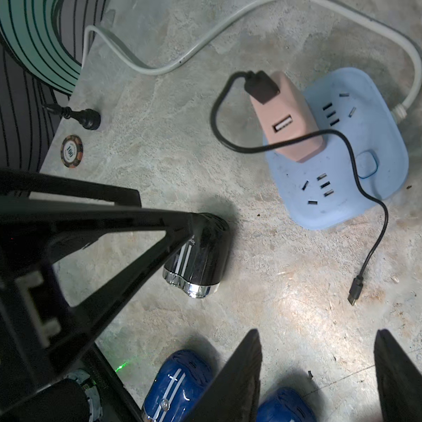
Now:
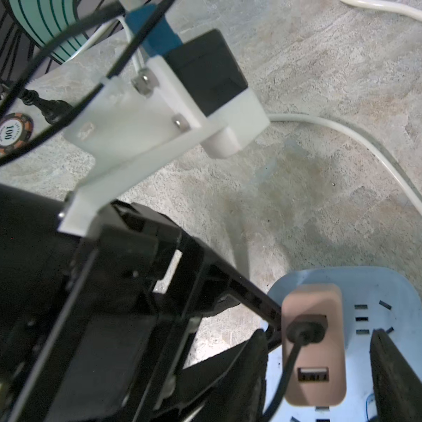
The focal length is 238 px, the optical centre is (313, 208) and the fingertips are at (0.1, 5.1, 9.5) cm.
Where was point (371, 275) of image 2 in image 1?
[328, 79]
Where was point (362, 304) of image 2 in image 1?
[328, 104]
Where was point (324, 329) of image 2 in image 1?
[276, 89]
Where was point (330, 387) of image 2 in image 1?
[295, 126]
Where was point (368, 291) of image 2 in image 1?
[329, 93]
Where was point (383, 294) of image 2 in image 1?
[340, 87]
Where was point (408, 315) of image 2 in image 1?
[362, 91]
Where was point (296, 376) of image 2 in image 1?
[272, 130]
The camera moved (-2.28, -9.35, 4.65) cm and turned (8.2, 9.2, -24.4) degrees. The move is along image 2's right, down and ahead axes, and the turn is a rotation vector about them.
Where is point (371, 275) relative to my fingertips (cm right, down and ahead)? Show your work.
In image 1: (328, 79)
Lens distortion: small, but non-square pixels can throw off triangulation
Depth by eye ≈ 14.2 cm
Right of the camera ≈ 3.5 cm
Down from the camera ≈ 3.7 cm
Offset = (right, down, depth) − fingertips = (3.5, 3.7, 14.2) − (0.1, 5.1, 9.5) = (3.4, -1.4, 4.7) cm
Is that point where the fingertips would close? no
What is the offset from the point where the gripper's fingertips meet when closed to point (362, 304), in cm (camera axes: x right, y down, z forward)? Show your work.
In image 1: (328, 104)
Lens distortion: small, but non-square pixels can throw off triangulation
Depth by eye ≈ 13.8 cm
Right of the camera ≈ 2.9 cm
Down from the camera ≈ 5.2 cm
Offset = (right, down, depth) − fingertips = (2.9, 5.2, 13.8) − (0.1, 5.1, 9.5) = (2.8, 0.1, 4.3) cm
Is that point where the fingertips would close? no
